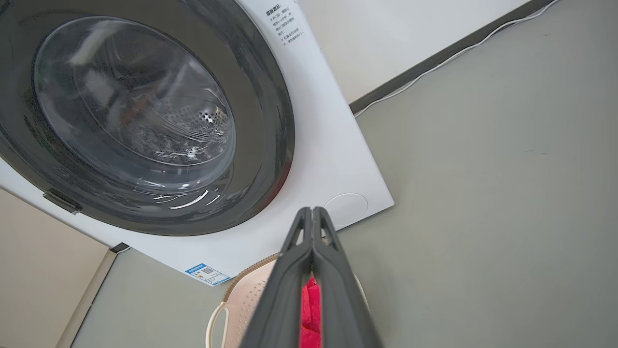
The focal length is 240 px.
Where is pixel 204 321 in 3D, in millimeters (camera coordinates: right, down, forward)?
(-301, 422, 673)

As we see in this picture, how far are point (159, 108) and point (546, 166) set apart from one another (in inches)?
29.05

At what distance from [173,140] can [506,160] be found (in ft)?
2.259

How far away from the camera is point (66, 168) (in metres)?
0.399

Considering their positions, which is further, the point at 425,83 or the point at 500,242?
the point at 425,83

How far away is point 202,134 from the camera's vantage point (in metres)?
0.436

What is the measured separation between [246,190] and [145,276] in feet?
3.006

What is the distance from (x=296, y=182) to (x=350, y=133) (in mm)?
146

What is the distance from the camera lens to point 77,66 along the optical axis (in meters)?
0.327

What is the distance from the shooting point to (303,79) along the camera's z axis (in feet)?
1.171

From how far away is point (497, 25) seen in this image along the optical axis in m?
0.768

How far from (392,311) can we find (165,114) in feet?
1.789

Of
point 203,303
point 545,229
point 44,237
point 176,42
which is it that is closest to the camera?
point 176,42

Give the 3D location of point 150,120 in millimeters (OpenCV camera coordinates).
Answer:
(-283, -97, 416)

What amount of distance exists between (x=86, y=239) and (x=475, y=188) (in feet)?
5.331

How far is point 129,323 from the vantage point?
87.4 cm

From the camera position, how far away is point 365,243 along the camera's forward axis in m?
0.560

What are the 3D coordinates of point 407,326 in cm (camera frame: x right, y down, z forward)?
(17.3, 26.7, 40.9)

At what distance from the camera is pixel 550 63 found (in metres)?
0.588

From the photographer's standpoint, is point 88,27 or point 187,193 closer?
point 88,27

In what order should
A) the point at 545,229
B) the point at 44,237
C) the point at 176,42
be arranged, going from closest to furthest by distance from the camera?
the point at 176,42 < the point at 545,229 < the point at 44,237

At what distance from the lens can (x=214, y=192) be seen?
0.458 meters

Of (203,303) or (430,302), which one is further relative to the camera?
(203,303)
